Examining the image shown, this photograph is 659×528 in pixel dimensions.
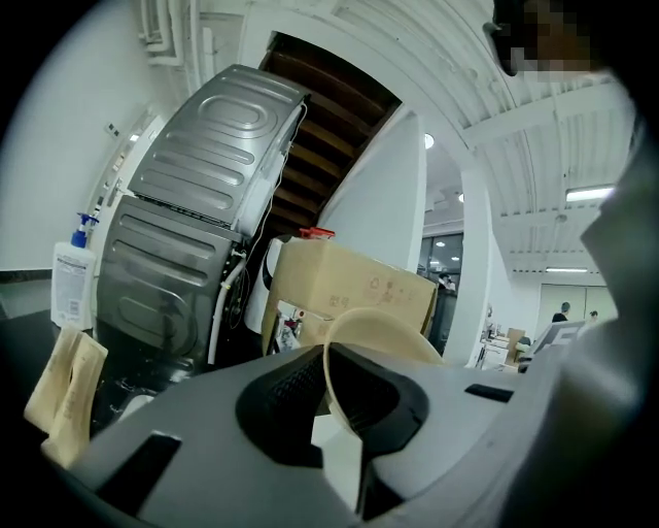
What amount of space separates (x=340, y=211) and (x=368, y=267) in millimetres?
1484

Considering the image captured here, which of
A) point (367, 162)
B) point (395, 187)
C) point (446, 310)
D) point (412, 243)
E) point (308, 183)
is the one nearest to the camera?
point (412, 243)

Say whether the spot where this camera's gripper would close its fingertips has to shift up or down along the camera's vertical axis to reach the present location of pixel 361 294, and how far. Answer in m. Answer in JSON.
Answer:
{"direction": "down", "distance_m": 0.027}

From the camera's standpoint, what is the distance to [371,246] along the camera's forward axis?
108.5 cm

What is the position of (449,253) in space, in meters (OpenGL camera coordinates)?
(3.508, 0.304, -3.885)

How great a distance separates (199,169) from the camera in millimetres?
395

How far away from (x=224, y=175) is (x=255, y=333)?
109.9 centimetres

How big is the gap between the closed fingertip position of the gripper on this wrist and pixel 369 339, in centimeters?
4.6

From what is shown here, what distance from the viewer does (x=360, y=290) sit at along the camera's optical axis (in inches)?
15.32

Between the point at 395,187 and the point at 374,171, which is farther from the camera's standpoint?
the point at 374,171

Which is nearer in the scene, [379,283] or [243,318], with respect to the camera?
[379,283]

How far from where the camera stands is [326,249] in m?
0.342

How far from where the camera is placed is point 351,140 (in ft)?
4.491

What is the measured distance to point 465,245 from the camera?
1174 millimetres

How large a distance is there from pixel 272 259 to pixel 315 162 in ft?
3.670

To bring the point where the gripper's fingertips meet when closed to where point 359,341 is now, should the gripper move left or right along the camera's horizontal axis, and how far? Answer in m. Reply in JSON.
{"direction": "right", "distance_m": 0.020}

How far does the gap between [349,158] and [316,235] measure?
1282 mm

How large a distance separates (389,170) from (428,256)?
4201mm

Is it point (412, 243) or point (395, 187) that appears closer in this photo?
point (412, 243)

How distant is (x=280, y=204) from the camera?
1940 millimetres

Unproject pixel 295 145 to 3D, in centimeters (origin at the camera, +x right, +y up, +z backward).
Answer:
(-35.7, 121.9, -136.4)

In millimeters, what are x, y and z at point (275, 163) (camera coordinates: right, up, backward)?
(-258, 479, -646)

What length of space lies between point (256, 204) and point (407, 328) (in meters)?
0.600

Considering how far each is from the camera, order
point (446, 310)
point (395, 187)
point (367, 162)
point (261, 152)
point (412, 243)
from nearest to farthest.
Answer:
point (261, 152) → point (412, 243) → point (395, 187) → point (446, 310) → point (367, 162)

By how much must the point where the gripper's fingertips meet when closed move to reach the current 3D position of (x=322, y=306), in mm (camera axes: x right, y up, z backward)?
(-23, -46, -238)

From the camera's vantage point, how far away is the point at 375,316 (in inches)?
5.46

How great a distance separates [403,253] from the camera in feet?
2.704
